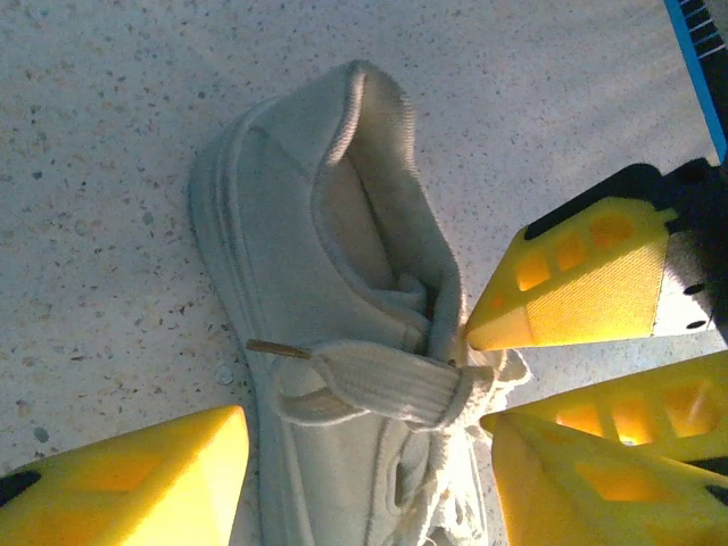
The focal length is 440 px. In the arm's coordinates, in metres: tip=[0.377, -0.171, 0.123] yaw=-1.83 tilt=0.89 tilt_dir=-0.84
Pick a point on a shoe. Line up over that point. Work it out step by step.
Shoe: at (332, 266)
Going straight down, the gripper lands at: (297, 420)
Offset right in the picture ≈ 0.009 m
Offset up in the picture ≈ 0.045 m
Picture right, in the arm's axes = (cos(yaw), sin(yaw)) = (cos(-1.83), sin(-1.83)) = (-0.256, -0.967)
Picture up, in the arm's axes = (-sin(yaw), cos(yaw)) = (0.967, -0.256)
Move = offset right · picture right + offset up · picture up = 0.009 · (-0.256, -0.967) + 0.045 · (0.967, -0.256) = (0.041, -0.020) m
New position = tip + move = (0.377, -0.171) + (0.041, -0.020) = (0.418, -0.191) m
Distance to move = √(0.041² + (-0.020)²) = 0.046 m
Lined up already (within 0.02 m)? 0.046 ≥ 0.02, so no
